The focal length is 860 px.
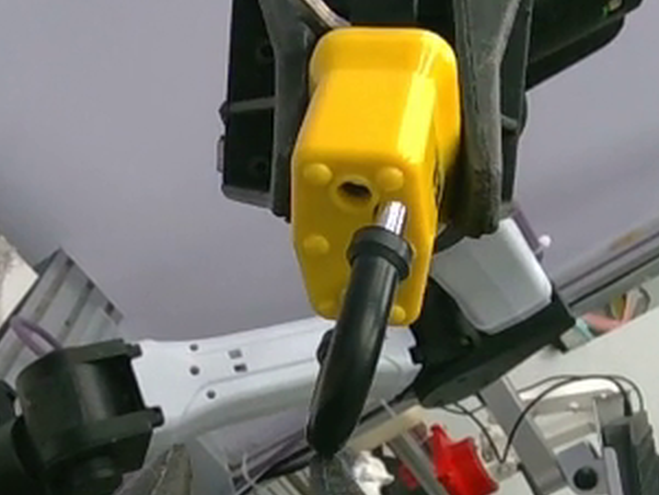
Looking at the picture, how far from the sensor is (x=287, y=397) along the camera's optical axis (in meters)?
0.55

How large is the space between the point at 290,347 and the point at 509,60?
35.3 centimetres

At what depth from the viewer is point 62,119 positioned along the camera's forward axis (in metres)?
0.76

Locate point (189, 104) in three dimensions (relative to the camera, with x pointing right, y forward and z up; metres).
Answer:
(-0.121, 0.754, 0.121)

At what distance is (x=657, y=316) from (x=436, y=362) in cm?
310.9

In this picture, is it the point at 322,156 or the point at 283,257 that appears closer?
the point at 322,156

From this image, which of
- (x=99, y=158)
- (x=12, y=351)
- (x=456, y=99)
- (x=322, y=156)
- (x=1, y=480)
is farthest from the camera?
(x=99, y=158)

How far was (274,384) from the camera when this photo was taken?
539mm

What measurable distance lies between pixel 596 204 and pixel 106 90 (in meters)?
0.44

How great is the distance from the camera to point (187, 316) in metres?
0.84

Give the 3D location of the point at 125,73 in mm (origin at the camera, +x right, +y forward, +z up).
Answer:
(-173, 743, 146)

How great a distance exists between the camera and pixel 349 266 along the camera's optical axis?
0.16 meters

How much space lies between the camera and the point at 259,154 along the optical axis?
23.4cm

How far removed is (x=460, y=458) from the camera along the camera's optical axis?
147.5cm

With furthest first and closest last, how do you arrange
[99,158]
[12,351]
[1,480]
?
[99,158], [12,351], [1,480]

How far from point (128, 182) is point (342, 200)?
660 mm

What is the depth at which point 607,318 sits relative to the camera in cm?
359.9

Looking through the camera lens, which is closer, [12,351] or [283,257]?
[12,351]

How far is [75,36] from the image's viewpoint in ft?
2.40

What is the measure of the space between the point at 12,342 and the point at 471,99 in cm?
58.4

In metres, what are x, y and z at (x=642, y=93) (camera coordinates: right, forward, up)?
(0.257, 0.740, 0.124)

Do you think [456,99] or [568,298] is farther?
[568,298]

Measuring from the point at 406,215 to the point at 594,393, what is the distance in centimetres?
67.2
